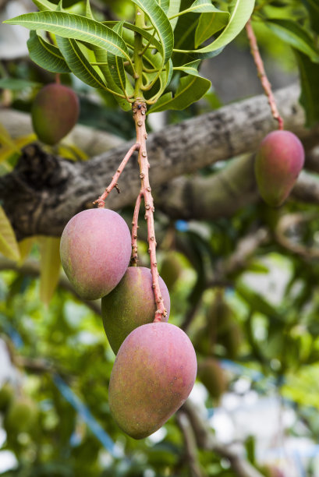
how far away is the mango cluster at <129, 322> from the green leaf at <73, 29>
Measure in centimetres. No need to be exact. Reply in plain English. roughly 28 centimeters
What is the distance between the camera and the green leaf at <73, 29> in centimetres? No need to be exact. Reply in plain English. It's 78 centimeters away.
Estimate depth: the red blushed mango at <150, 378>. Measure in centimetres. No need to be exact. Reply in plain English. Approximately 70 centimeters.
